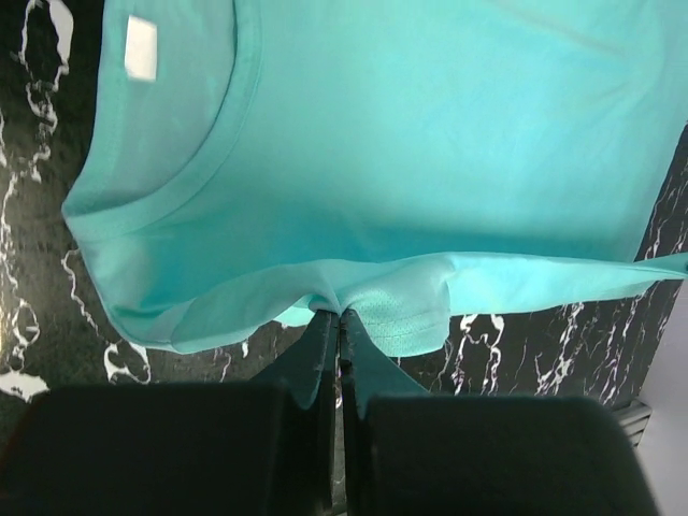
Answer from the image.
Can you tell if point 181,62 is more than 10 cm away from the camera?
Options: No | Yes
Yes
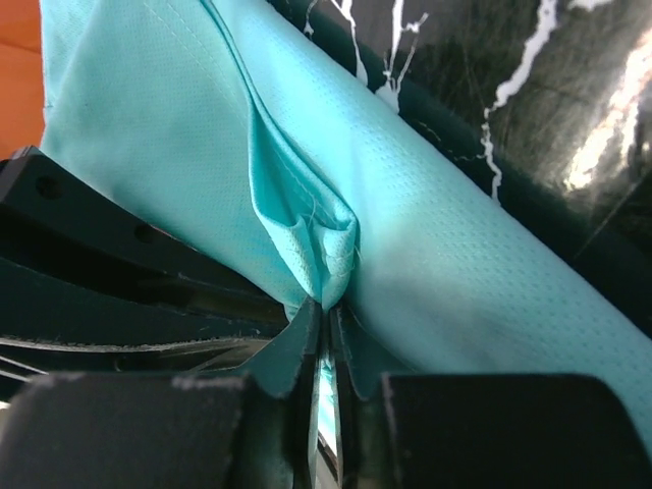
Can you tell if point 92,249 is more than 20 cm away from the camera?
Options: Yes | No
No
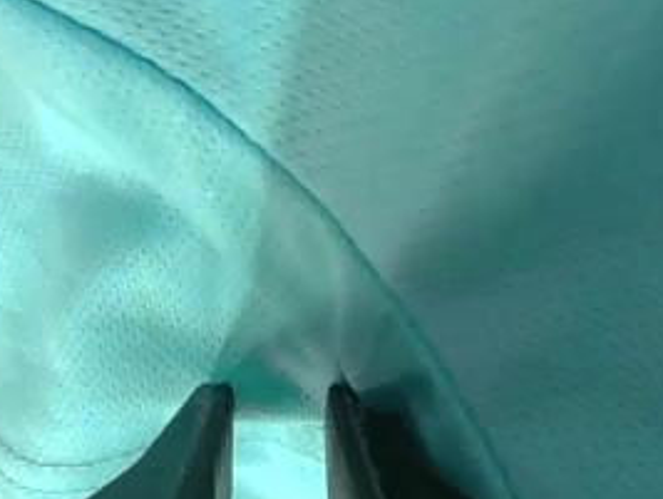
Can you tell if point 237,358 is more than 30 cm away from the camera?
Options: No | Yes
No
